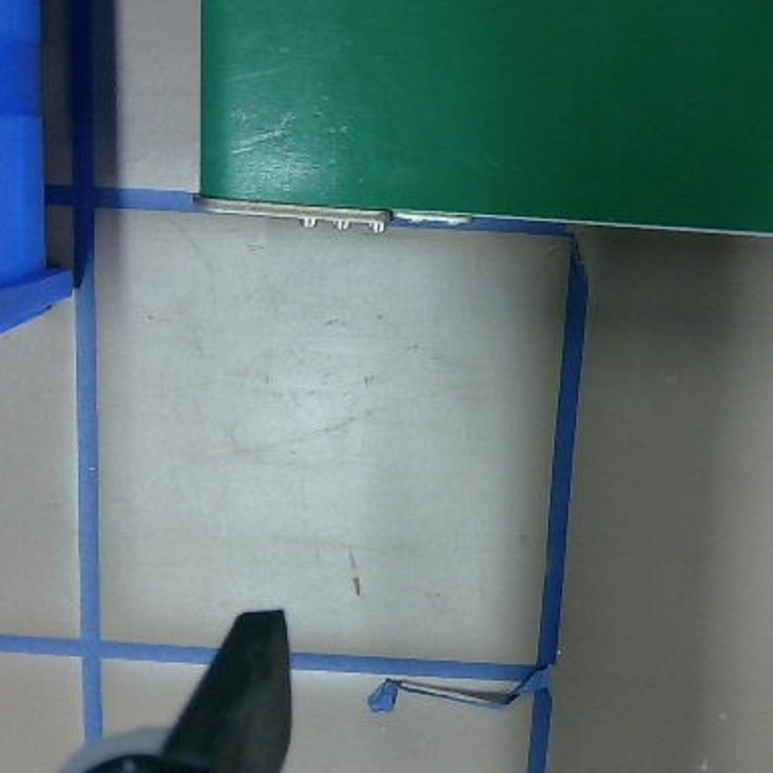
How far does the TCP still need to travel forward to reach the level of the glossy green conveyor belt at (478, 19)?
Roughly 8.9in ahead of the tips.
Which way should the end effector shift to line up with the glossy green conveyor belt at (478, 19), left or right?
Hmm, left.
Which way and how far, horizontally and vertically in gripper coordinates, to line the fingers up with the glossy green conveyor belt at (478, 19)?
Move 1.0in left and 5.6in up.
